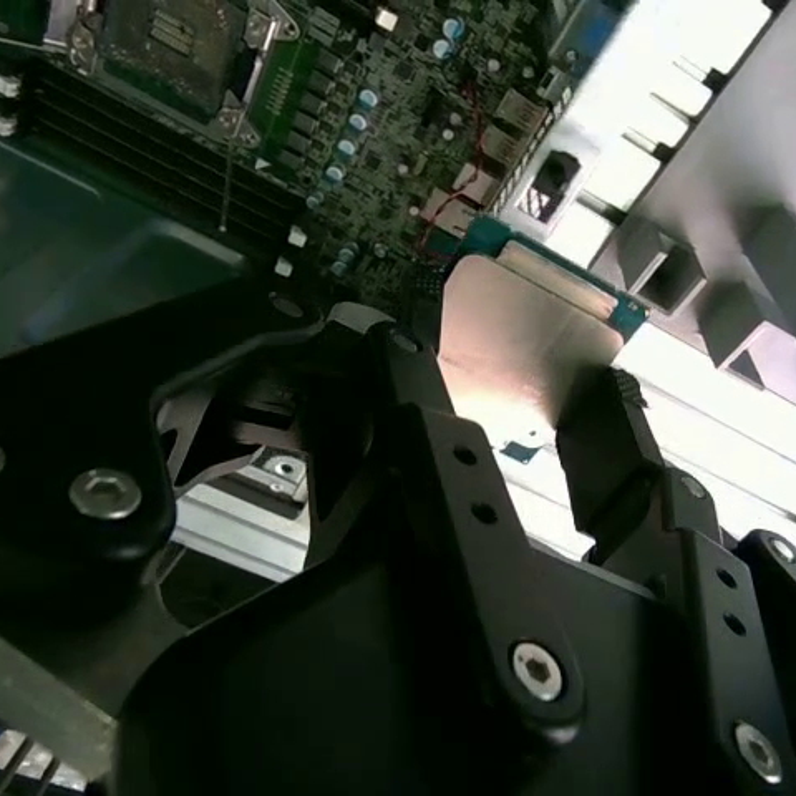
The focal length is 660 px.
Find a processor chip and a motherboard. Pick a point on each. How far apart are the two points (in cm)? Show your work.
Processor chip: pixel (171, 48), depth: about 30.2 cm
Motherboard: pixel (332, 136), depth: about 32.2 cm
Gap in the image plane: about 7.9 cm
Depth gap = 32.2 - 30.2 = 2.0 cm
Straight-line distance = sqrt(gap in the image plane^2 + depth gap^2) = sqrt(7.9^2 + 2.0^2) = 8.1 cm
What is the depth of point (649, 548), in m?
0.107
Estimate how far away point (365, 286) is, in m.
0.371
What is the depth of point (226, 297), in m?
0.099
